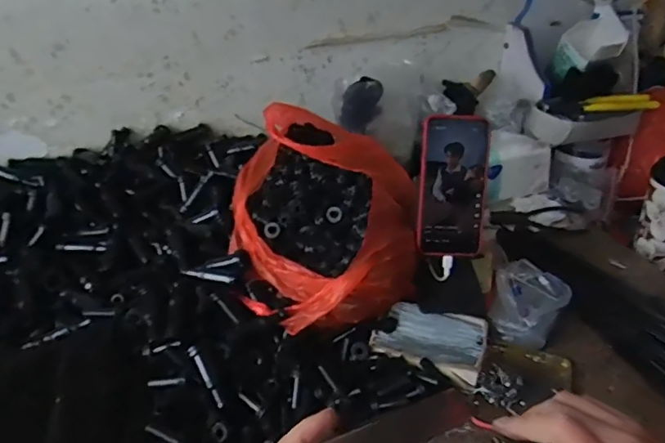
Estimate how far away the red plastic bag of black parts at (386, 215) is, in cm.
68.1
